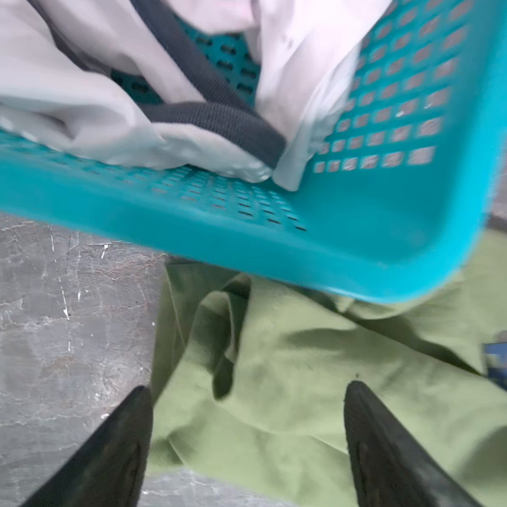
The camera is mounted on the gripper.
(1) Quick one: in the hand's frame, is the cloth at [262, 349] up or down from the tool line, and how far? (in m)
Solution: It's 0.026 m down in the gripper's frame.
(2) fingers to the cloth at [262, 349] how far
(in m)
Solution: I estimate 0.056 m.
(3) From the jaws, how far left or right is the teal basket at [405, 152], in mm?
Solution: For the teal basket at [405, 152]: 62 mm right.
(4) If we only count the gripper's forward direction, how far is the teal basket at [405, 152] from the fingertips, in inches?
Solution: 2.1 in forward.
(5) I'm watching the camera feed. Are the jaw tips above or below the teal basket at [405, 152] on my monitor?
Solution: In the image, the jaw tips are below the teal basket at [405, 152].
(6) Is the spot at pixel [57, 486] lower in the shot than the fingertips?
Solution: Yes.
